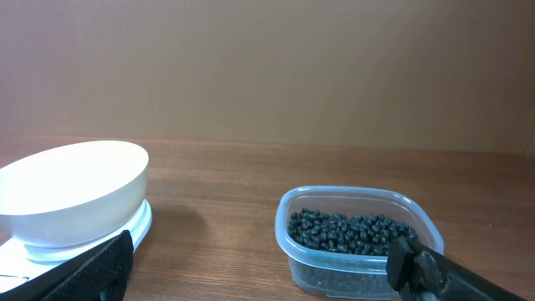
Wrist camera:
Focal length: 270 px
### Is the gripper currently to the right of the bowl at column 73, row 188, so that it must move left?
yes

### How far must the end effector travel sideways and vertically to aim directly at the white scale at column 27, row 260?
26.3cm to the left and 16.3cm down

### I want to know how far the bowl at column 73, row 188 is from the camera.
approx. 37.4cm

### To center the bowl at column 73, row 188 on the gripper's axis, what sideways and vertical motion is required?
26.9cm to the left and 13.3cm down

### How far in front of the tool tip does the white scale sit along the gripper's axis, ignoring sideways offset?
approx. 14.5cm

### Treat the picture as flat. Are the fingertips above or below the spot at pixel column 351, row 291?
above

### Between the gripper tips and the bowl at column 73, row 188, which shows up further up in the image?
the bowl at column 73, row 188

